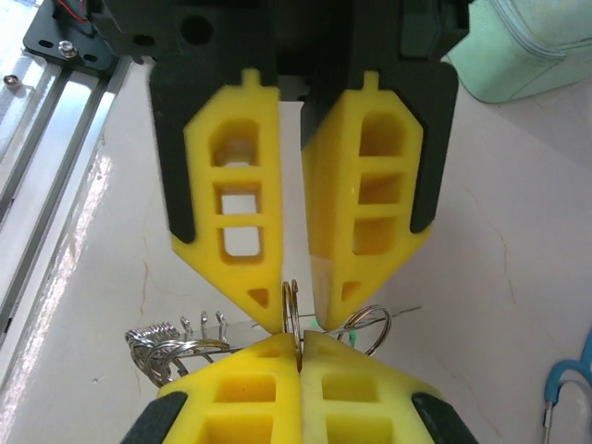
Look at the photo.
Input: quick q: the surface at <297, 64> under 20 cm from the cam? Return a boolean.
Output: True
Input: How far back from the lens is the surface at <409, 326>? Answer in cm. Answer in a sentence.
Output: In camera coordinates, the surface at <409, 326> has a depth of 32.8 cm.
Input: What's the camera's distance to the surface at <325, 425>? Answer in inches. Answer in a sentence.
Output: From the lens, the surface at <325, 425> is about 2.2 in away.
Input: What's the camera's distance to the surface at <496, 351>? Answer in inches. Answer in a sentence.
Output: From the viewpoint of this photo, the surface at <496, 351> is 13.6 in away.
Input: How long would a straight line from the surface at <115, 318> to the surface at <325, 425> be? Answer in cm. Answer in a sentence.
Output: The surface at <115, 318> and the surface at <325, 425> are 25.4 cm apart.
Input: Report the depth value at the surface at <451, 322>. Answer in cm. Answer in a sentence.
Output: The camera sees the surface at <451, 322> at a depth of 34.2 cm.
